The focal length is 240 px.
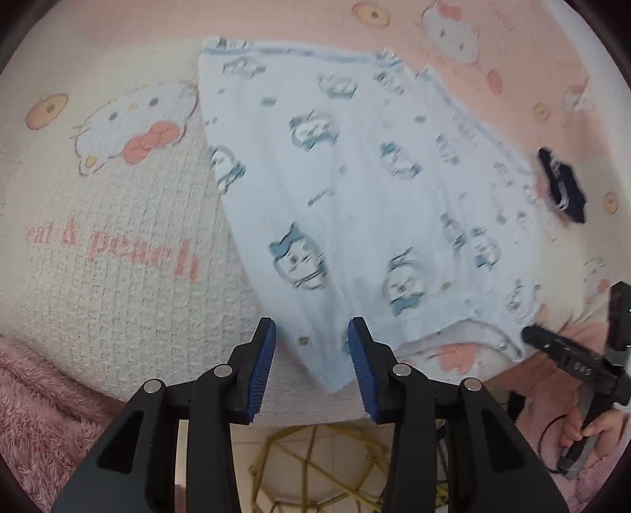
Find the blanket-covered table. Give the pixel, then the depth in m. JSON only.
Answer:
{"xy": [118, 307], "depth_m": 0.098}

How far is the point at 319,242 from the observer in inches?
5.21

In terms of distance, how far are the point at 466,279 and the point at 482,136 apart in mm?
219

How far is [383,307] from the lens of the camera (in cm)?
13.5

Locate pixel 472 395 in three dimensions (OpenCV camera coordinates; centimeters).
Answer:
(5.3, 4.5, 5.8)

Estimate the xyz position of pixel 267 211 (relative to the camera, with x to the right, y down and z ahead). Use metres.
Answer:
(-0.024, -0.027, 0.129)

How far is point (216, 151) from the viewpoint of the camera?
132 millimetres

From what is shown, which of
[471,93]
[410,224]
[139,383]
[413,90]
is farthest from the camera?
[471,93]

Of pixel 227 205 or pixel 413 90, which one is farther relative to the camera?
pixel 413 90

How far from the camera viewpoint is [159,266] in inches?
4.30

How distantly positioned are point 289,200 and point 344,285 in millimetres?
57

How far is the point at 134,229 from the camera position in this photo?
11.0cm

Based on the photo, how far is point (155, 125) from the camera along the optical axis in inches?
4.98

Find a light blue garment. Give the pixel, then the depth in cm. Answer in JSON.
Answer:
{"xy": [355, 177], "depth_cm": 15.0}

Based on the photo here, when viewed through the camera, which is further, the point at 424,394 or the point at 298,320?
the point at 298,320

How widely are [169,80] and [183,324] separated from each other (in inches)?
7.87

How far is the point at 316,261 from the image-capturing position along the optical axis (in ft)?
0.425

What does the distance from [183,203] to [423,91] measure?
28.0cm

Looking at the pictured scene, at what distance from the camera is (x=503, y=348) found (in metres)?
0.155
